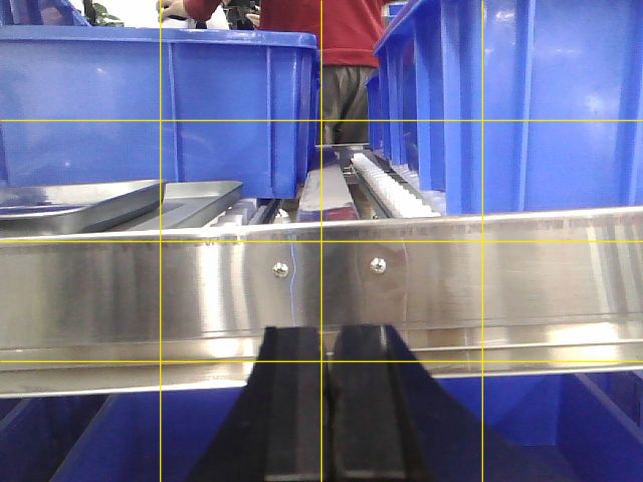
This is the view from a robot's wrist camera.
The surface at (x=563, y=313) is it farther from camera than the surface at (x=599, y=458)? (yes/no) No
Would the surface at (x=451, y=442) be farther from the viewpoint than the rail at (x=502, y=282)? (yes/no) No
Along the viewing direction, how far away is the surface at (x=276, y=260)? It's 27.5cm away.
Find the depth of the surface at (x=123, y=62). The surface at (x=123, y=62) sits about 50.8cm away.
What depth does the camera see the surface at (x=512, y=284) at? Looks like 27.6cm.
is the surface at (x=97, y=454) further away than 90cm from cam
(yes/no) No
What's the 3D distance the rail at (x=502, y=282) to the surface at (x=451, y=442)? Looks like 22.1cm.
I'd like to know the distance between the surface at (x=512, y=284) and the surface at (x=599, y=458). Somewhere around 69.5cm.
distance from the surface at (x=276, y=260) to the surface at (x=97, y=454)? Just about 66.1cm.
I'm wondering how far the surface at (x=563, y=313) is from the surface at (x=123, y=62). It comes to 45.9cm.
